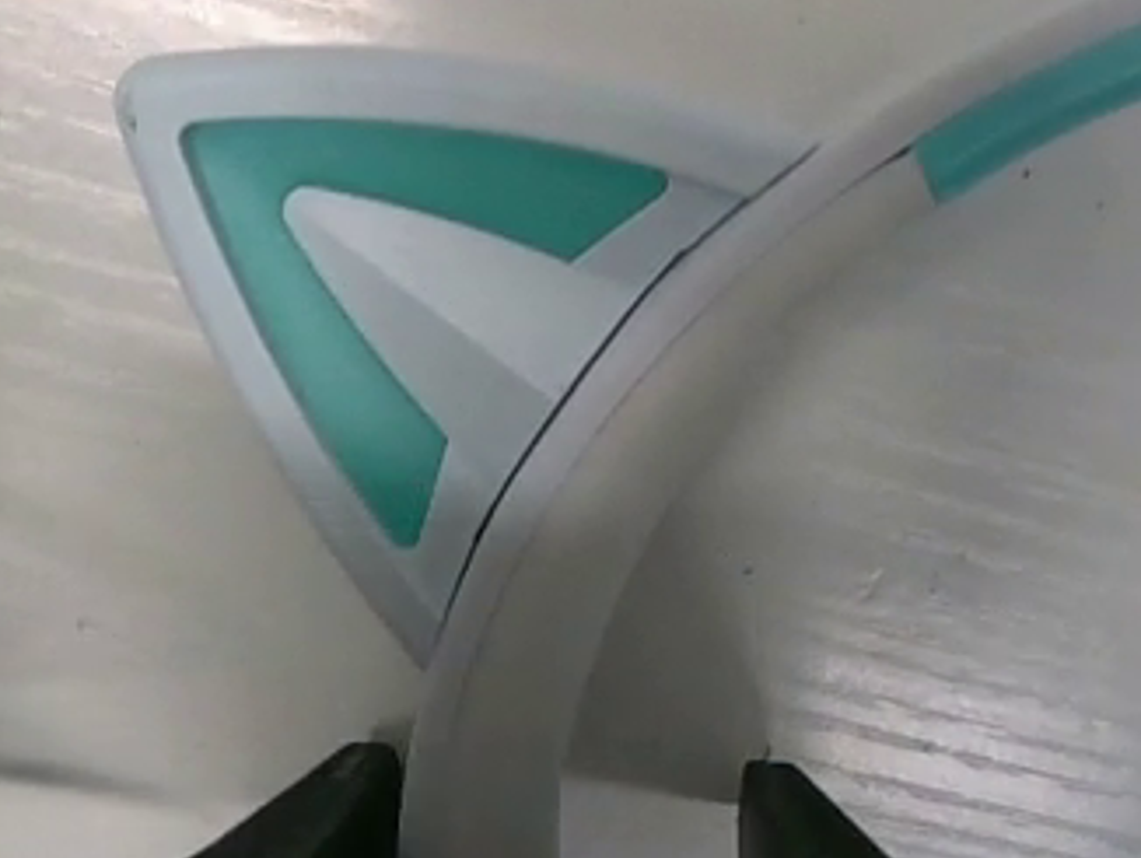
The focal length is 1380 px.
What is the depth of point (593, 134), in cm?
12.2
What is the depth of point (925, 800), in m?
0.156
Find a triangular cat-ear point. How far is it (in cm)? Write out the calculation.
Pixel: (411, 236)
Edges: (155, 59), (575, 374)
Size in the image = √((575 - 155)² + (374 - 59)²) = 525 px
Actual size ≈ 4.7 cm
Distance from the camera = focal length · actual size / size in the image = 1380 · 4.7 / 525 = 12.4 cm
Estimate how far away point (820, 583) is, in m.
0.145
